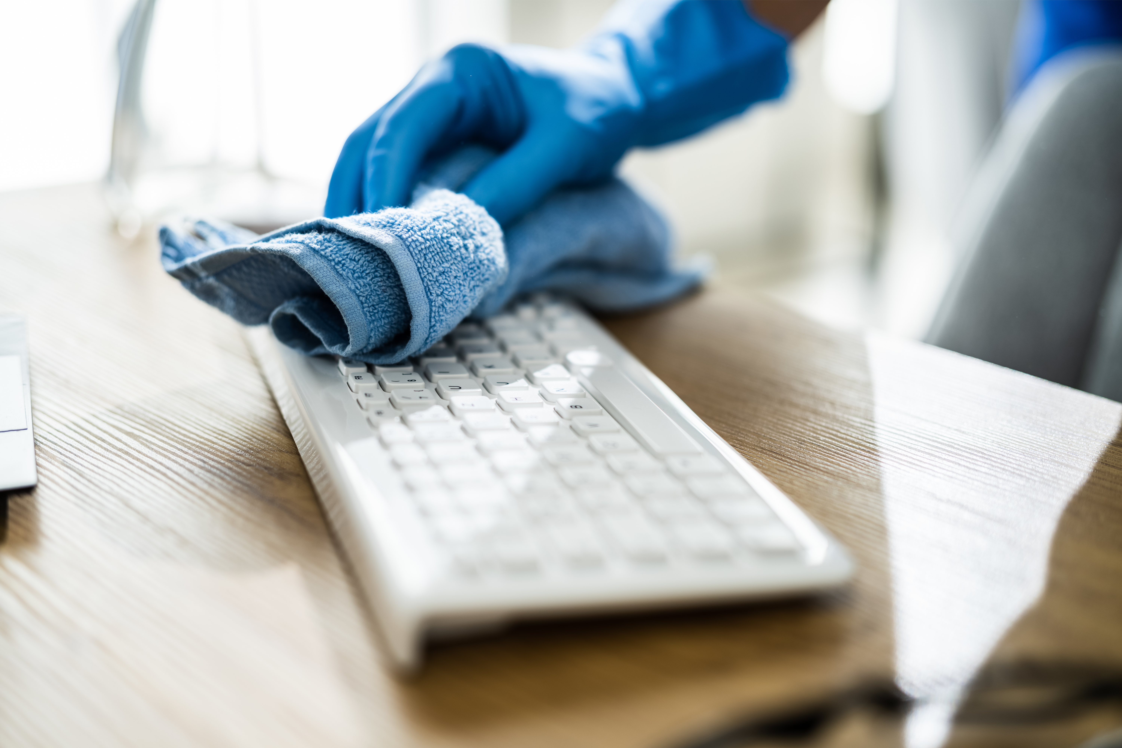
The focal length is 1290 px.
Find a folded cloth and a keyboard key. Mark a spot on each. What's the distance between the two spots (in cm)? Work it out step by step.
Folded cloth: at (429, 263), depth ≈ 42.8 cm
Keyboard key: at (641, 413), depth ≈ 41.9 cm
Gap across the image ≈ 8.6 cm
Depth gap = 42.8 − 41.9 = 0.9 cm
Straight-line distance = √(gap across the image² + depth gap²) = √(8.6² + 0.9²) = 8.6 cm
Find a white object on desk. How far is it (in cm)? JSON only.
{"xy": [540, 490], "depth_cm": 36.5}
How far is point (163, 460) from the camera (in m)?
0.42
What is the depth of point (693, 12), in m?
0.60
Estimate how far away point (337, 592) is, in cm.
35.7
